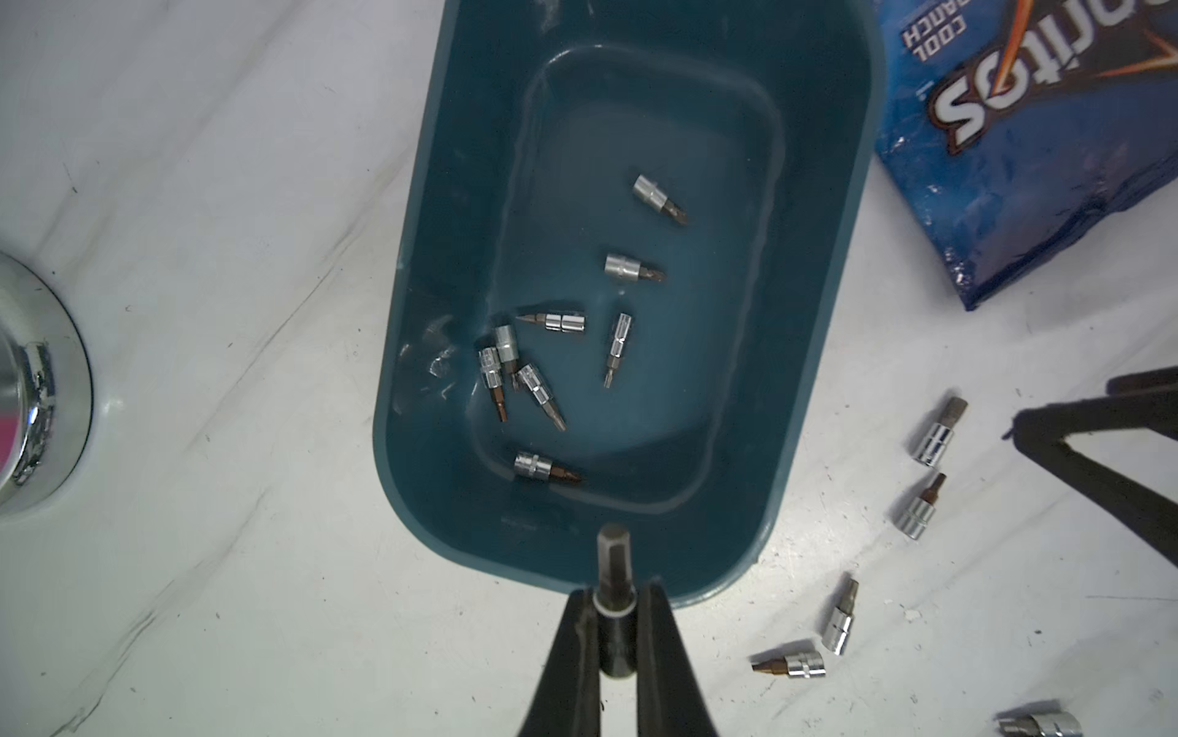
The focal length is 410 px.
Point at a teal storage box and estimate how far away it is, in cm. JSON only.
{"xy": [726, 98], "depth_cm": 20.5}
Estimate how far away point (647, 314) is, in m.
0.217
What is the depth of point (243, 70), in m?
0.212
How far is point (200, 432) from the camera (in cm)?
23.1
